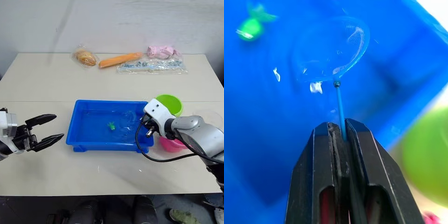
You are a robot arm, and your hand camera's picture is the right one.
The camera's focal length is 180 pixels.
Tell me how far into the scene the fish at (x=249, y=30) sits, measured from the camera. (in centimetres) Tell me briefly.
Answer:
Seen from the camera, the fish at (x=249, y=30) lies at a depth of 17.3 cm.
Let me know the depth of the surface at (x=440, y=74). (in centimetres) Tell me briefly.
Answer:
In this image, the depth of the surface at (x=440, y=74) is roughly 13.7 cm.
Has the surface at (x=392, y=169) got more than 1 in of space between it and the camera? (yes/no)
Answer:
yes
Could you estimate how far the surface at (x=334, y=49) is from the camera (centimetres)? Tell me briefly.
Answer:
The camera is separated from the surface at (x=334, y=49) by 17.0 cm.
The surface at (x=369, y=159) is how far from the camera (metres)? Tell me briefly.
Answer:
From the lens, the surface at (x=369, y=159) is about 0.062 m away.
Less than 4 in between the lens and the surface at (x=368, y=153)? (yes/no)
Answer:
yes
